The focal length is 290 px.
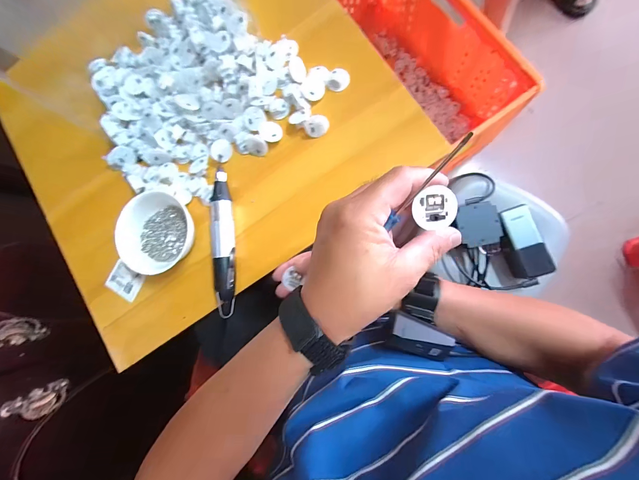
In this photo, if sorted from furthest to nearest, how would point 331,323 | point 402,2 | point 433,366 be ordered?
point 402,2
point 433,366
point 331,323

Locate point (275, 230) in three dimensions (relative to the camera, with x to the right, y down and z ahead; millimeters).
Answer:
(-66, -15, 431)

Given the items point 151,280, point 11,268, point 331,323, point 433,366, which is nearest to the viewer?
point 331,323

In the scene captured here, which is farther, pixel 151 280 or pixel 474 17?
pixel 474 17

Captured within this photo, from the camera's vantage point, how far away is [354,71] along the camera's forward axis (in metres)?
0.428

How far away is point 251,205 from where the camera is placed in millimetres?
438

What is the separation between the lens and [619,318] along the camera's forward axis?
836 millimetres

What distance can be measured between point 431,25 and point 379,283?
2.794 ft

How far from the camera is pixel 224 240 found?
16.14 inches

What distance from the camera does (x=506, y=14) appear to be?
2.430 ft

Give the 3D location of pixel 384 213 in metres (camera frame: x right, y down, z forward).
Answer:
(0.043, -0.018, 0.191)

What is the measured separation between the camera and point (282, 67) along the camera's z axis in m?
0.434

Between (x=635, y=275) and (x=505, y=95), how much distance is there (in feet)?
2.018

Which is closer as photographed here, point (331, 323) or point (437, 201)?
point (331, 323)

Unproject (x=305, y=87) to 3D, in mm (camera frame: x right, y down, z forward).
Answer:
(-20, -222, 419)

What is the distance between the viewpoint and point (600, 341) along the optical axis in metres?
0.266

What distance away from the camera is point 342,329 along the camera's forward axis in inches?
7.53

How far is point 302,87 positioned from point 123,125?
0.982ft

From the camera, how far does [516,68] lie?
0.605m

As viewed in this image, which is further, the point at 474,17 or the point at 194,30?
the point at 474,17

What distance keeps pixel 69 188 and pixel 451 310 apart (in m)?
0.633

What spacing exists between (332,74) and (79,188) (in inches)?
18.64

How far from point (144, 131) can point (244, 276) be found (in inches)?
11.18
